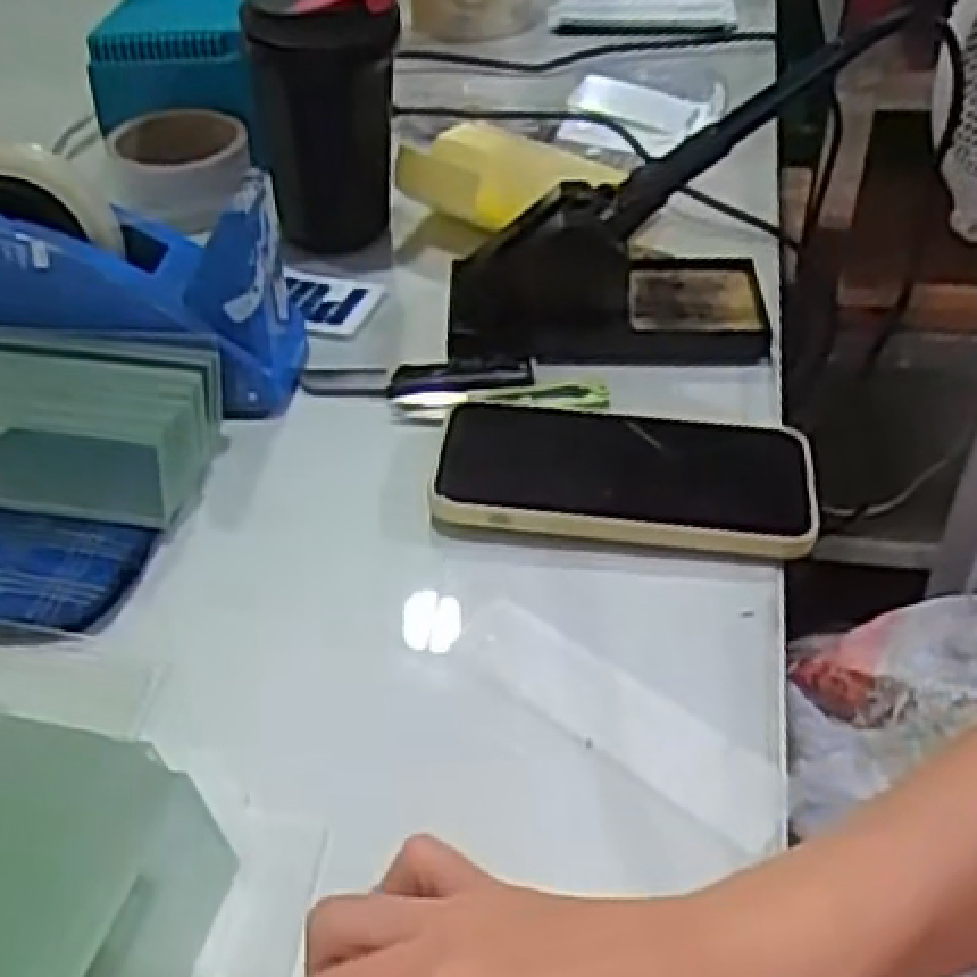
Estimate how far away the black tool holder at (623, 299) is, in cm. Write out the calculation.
Edge pixels: (449, 279), (760, 283)
Physical span parallel to the image plane ~ 15.7 cm
Apparent span = sqrt((760 - 449)**2 + (283 - 279)**2) = 311 px
Focal length ~ 1300 px
Distance from the camera = focal length * physical span / apparent span = 1300 * 15.7 / 311 = 65.6 cm
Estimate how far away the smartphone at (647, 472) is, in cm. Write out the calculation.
Edge pixels: (436, 464), (816, 497)
Physical span parallel to the image plane ~ 16.8 cm
Apparent span = sqrt((816 - 436)**2 + (497 - 464)**2) = 381 px
Distance from the camera = focal length * physical span / apparent span = 1300 * 16.8 / 381 = 57.3 cm
